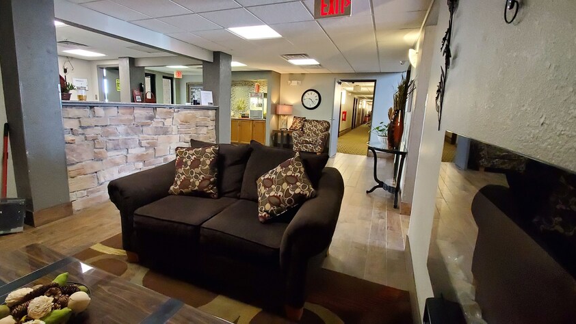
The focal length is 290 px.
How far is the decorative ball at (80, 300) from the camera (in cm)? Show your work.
Endpoints: (67, 302), (90, 302)
Real size ≈ 8.3 cm
Size in pixels = 90 − 67 = 23 px
Distance from the camera = focal length × real size / size in pixels = 290 × 8.3 / 23 = 104.7 cm
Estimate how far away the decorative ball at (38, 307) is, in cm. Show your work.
Endpoints: (27, 306), (53, 306)
Real size ≈ 8.6 cm
Size in pixels = 53 − 27 = 26 px
Distance from the camera = focal length × real size / size in pixels = 290 × 8.6 / 26 = 95.9 cm
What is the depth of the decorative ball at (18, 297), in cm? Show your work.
Endpoints: (5, 304), (30, 287)
Real size ≈ 10.7 cm
Size in pixels = √((30 − 5)² + (304 − 287)²) = 30 px
Distance from the camera = focal length × real size / size in pixels = 290 × 10.7 / 30 = 103.4 cm
